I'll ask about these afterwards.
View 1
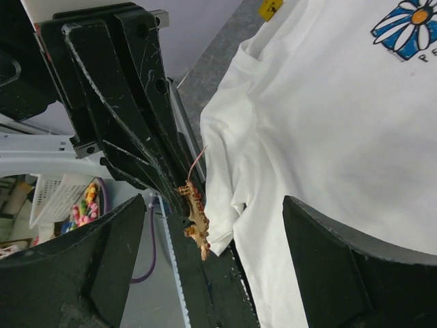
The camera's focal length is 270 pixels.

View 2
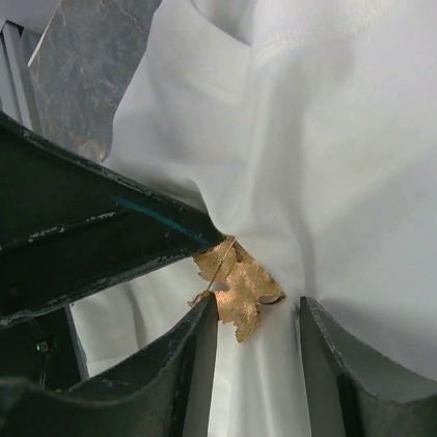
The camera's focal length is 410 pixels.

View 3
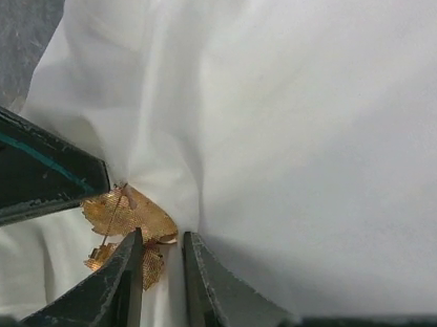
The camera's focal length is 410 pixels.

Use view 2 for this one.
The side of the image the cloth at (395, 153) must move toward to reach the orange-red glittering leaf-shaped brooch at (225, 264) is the left.
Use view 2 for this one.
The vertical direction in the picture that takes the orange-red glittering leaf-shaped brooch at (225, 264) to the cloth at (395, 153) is up.
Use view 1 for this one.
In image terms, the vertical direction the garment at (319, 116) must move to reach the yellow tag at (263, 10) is up.
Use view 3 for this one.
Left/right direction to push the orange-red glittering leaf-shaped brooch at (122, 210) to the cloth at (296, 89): right.
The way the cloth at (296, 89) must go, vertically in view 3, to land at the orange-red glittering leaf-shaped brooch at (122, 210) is down.
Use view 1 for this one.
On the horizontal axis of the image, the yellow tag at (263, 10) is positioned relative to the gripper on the right.
